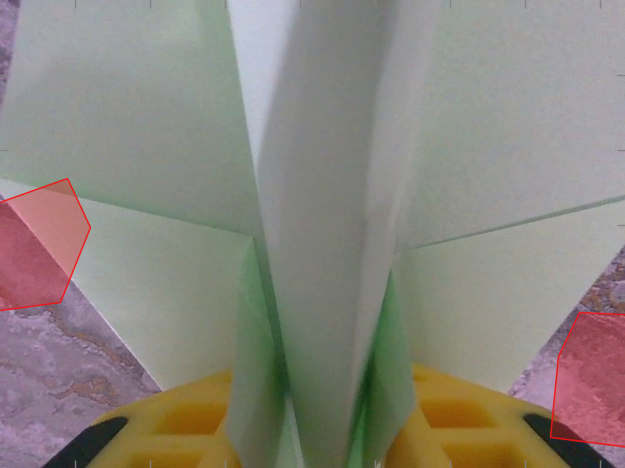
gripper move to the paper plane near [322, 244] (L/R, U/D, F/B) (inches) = 0.0 left; 1.6 up; 0.3 back
